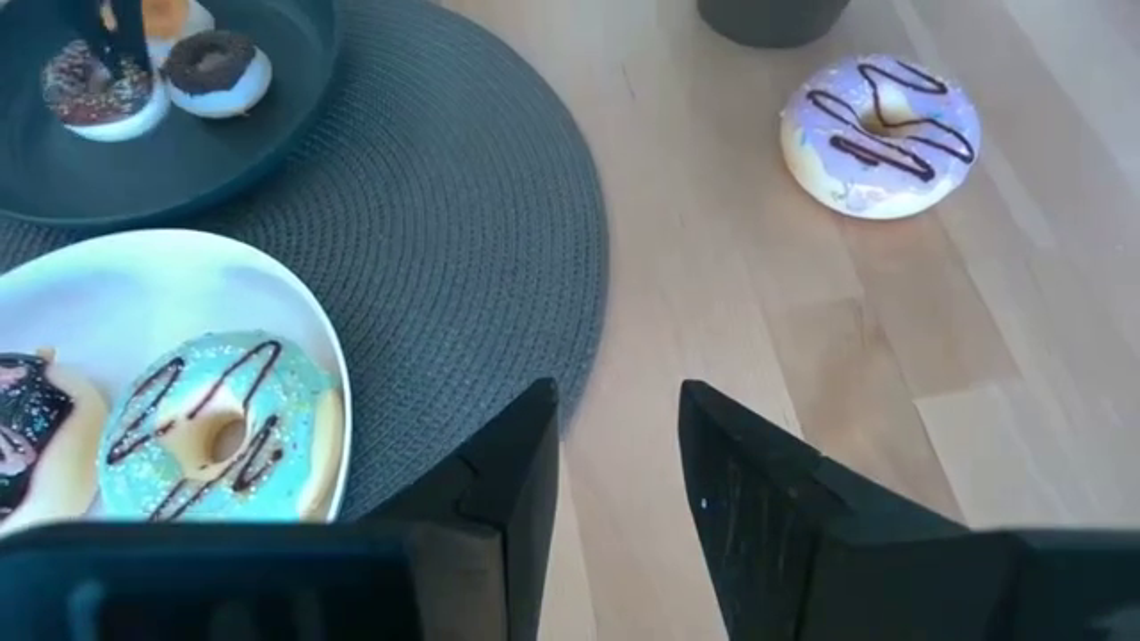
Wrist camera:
Would you mind estimating how wide the lilac-iced donut located at x=880, y=130 is? Tell me briefly.
Answer: The lilac-iced donut located at x=880, y=130: about 8.1 cm.
Compare the lilac-iced donut located at x=880, y=130 with the tiny sprinkled donut located at x=239, y=376: which one is closer to the camera? Tell me briefly.
Answer: The tiny sprinkled donut, by the look of it.
